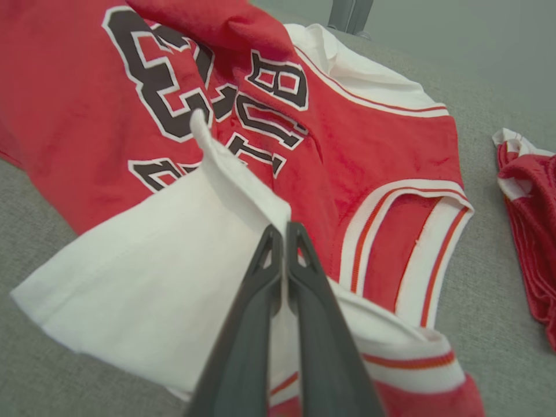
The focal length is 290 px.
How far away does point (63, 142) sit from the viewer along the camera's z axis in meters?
0.131

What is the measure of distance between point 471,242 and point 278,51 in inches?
6.85

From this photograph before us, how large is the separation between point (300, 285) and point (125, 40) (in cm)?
16.4

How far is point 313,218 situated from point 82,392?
5.32 inches

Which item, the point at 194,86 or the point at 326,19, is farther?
the point at 326,19

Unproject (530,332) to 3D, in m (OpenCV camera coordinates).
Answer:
(0.146, 0.072, 0.162)

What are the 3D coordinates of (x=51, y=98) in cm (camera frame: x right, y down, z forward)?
(-11.1, -5.4, 13.5)

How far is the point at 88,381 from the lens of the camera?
0.128m

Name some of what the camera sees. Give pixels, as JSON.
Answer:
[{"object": "white sleeve", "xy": [164, 273]}]

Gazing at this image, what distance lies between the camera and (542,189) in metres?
0.169

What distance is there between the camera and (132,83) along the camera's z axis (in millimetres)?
156

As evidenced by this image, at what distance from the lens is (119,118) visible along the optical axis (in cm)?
14.4

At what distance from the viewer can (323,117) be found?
0.212 meters

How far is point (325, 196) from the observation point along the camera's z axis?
159mm

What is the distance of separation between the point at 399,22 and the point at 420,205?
511 millimetres

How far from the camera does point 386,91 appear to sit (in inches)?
9.54

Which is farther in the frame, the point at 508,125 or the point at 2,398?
the point at 508,125

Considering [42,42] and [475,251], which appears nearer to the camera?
[42,42]
